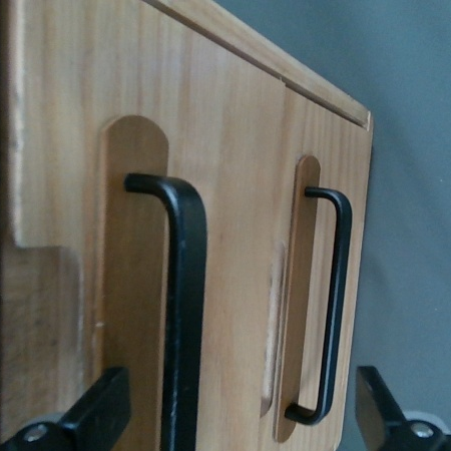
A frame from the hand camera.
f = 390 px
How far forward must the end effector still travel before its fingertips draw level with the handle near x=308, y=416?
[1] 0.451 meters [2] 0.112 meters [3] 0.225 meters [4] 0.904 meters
[2]
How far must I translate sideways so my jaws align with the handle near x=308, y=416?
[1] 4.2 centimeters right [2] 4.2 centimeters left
[1]
